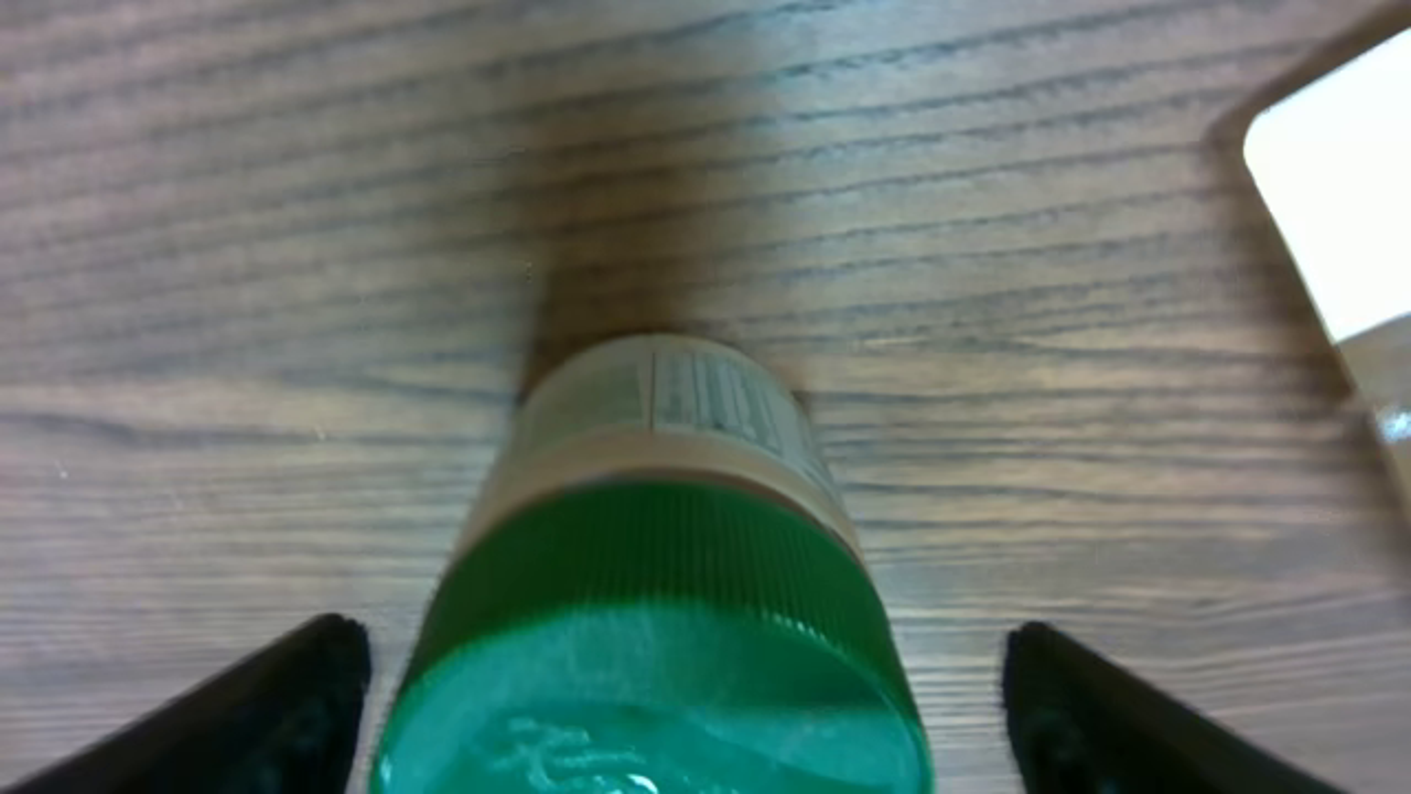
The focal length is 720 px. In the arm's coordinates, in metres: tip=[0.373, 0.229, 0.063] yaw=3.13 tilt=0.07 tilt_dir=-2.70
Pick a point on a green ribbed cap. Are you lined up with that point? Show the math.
Green ribbed cap: at (653, 653)
Where the gripper would land: (680, 434)
Gap right in the image ≈ -0.005 m
Gap up in the image ≈ 0.018 m, after correcting for the viewing angle (in raw pixels, the point is below the landing spot)
Image right, in the arm's axes = (cos(yaw), sin(yaw)) = (cos(3.13), sin(3.13)) = (-1.000, 0.012)
Image up, in the arm's axes = (-sin(yaw), cos(yaw)) = (-0.012, -1.000)
Move = gap right · image right + gap up · image up = -0.005 · (-1.000, 0.012) + 0.018 · (-0.012, -1.000) = (0.005, -0.018) m
Goal = tip + move = (0.373, 0.229) + (0.005, -0.018) = (0.378, 0.211) m
Distance to move = √(0.005² + (-0.018)²) = 0.019 m
Lined up (within 0.02 m)? 0.019 < 0.02, so yes
